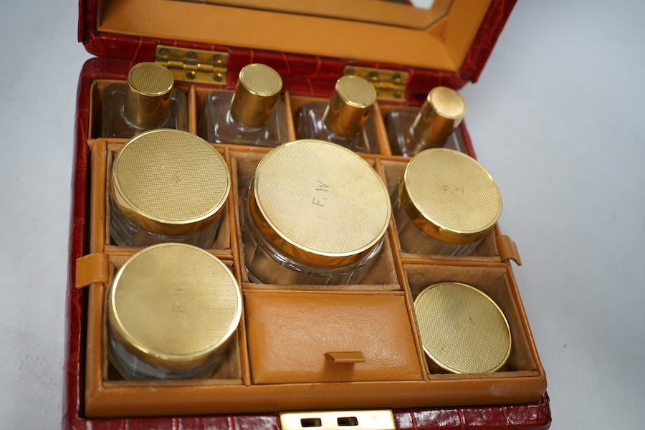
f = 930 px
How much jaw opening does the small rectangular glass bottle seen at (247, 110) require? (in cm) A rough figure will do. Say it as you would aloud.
Five centimetres.

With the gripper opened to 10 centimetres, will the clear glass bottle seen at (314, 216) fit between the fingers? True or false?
True.

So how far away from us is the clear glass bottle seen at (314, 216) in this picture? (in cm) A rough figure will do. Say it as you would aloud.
Forty-five centimetres.

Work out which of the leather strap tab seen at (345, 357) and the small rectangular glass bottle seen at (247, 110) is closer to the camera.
The leather strap tab.

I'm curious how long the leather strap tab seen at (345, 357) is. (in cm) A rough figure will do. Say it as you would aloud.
Two centimetres.

